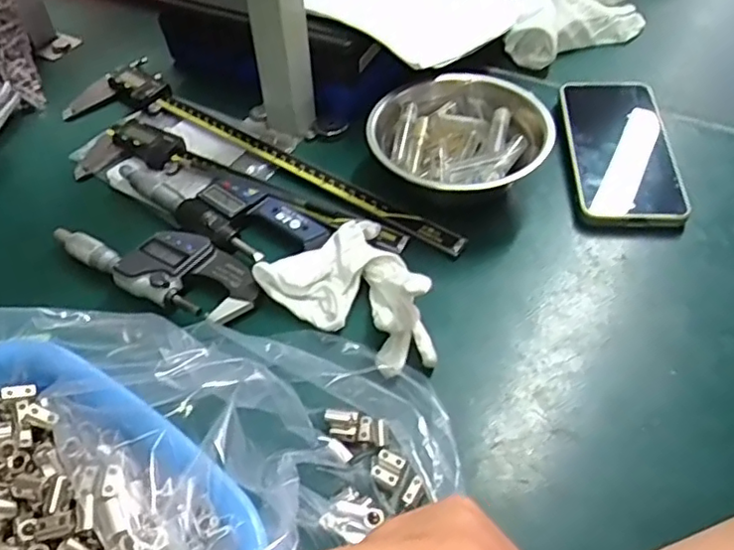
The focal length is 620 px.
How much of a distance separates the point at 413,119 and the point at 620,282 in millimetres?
188

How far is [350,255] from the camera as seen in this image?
398 millimetres

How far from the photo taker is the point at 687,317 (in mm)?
388

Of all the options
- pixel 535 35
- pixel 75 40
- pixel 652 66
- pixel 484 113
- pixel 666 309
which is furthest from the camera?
pixel 652 66

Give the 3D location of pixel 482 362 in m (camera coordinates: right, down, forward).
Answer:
(0.069, 0.053, 0.373)

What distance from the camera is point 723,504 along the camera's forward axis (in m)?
0.317

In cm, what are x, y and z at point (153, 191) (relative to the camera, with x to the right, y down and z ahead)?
(-16.1, -6.3, 46.0)

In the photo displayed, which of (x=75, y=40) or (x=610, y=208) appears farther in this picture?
(x=610, y=208)

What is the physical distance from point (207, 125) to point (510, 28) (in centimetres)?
28.2

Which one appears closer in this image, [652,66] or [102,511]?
[102,511]

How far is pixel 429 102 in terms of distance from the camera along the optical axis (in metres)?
0.472

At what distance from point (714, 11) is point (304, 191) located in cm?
74.7

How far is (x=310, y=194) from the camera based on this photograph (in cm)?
46.7

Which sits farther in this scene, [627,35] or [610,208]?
[610,208]

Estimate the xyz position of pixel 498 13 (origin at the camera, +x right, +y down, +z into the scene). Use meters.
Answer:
(0.120, -0.240, 0.569)

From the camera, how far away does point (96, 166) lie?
50.2 centimetres

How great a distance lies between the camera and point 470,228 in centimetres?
44.7

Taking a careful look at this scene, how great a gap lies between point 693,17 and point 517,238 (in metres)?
0.723

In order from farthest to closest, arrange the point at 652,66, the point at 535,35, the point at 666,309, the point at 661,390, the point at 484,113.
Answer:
the point at 652,66 → the point at 535,35 → the point at 484,113 → the point at 666,309 → the point at 661,390

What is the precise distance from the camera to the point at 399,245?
427 millimetres

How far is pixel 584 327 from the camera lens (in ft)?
1.274

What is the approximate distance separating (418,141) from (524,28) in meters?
0.180

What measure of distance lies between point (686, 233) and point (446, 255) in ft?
0.562
